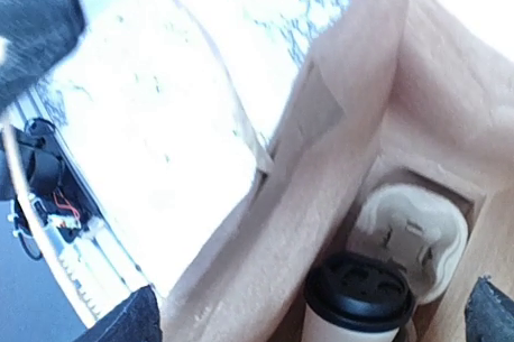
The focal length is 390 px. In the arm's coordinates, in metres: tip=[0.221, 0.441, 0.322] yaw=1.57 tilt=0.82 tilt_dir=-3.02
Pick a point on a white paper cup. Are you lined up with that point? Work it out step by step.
White paper cup: at (359, 298)
Spot straight below the gripper: (343, 276)
Error right in the image ≈ 0.011 m
Error up in the image ≈ -0.016 m
Image right, in the arm's axes = (cos(yaw), sin(yaw)) = (cos(1.57), sin(1.57)) = (0.001, 1.000)
Image up, in the arm's axes = (-sin(yaw), cos(yaw)) = (-1.000, 0.001)
Move = error right × image right + error up × image up = 0.011 × (0.001, 1.000) + (-0.016) × (-1.000, 0.001) = (0.016, 0.011) m
Target = tip + move = (0.221, 0.441) + (0.016, 0.011) = (0.237, 0.452) m
Length of the move = √(0.016² + 0.011²) = 0.019 m
Lined up (within 0.02 m)? 0.019 < 0.02, so yes
